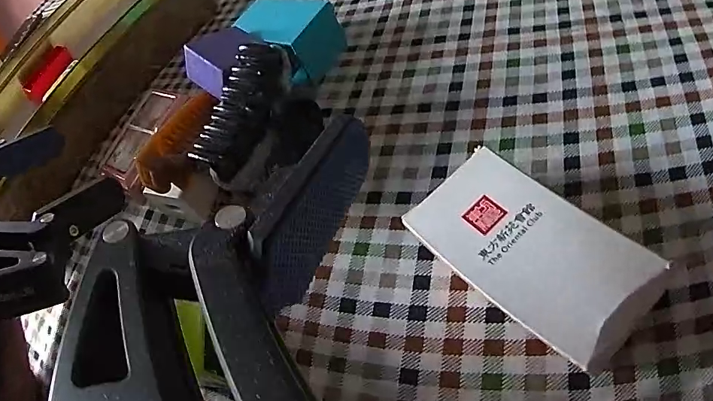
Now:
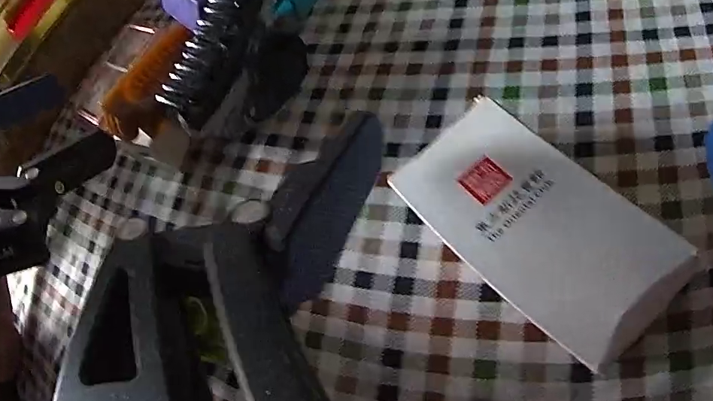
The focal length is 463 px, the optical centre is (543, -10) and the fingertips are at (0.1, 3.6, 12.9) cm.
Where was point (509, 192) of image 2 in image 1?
[505, 223]
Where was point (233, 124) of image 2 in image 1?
[258, 179]
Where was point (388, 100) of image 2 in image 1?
[398, 155]
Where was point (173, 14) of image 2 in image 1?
[196, 81]
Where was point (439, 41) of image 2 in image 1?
[441, 103]
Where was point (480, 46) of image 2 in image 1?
[478, 105]
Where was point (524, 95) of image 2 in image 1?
[518, 146]
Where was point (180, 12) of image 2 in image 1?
[204, 80]
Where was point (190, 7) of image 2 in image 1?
[214, 76]
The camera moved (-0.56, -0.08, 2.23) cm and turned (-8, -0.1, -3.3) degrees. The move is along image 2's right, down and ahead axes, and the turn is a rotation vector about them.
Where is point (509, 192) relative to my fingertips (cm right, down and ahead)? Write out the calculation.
In image 1: (505, 223)
Lens distortion: too large to triangulate
Depth ~ 10.5 cm
Right of the camera ~ -0.8 cm
Down from the camera ~ 4.9 cm
From the fingertips = (right, down, depth) - fingertips = (-0.8, 4.9, 10.5) - (0.1, 3.6, 12.9) = (-0.9, 1.3, -2.4) cm
Between the fingers? maybe
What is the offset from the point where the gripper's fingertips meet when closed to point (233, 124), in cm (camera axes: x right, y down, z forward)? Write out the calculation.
In image 1: (258, 179)
Lens distortion: too large to triangulate
Depth ~ 13.6 cm
Right of the camera ~ -11.3 cm
Down from the camera ~ 4.9 cm
From the fingertips = (right, down, depth) - fingertips = (-11.3, 4.9, 13.6) - (0.1, 3.6, 12.9) = (-11.4, 1.3, 0.7) cm
Between the fingers? no
